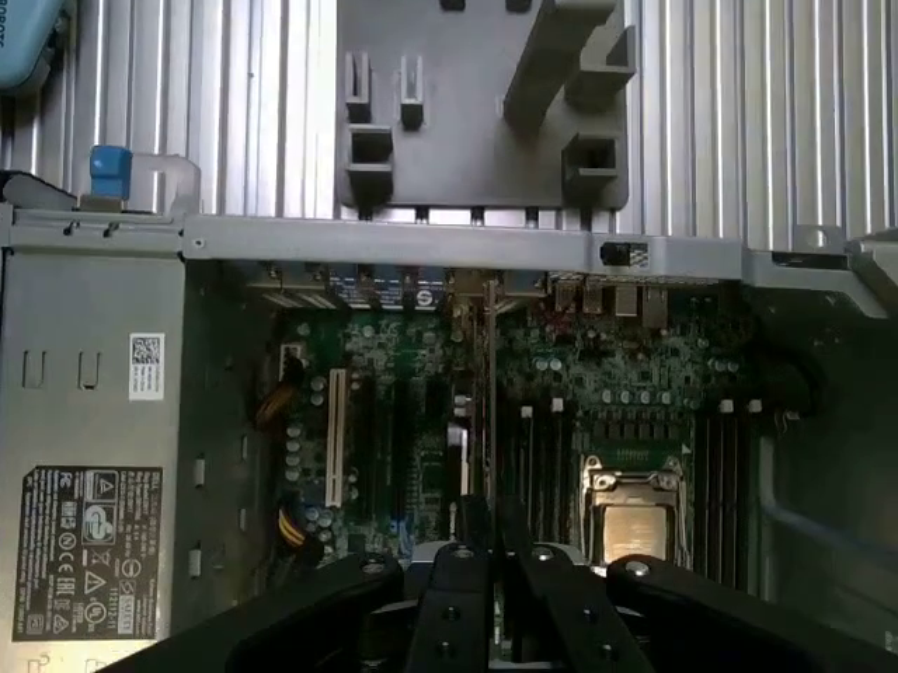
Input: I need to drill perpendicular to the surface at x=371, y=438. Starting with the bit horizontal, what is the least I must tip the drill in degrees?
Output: 85
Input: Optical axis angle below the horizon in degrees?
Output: 84
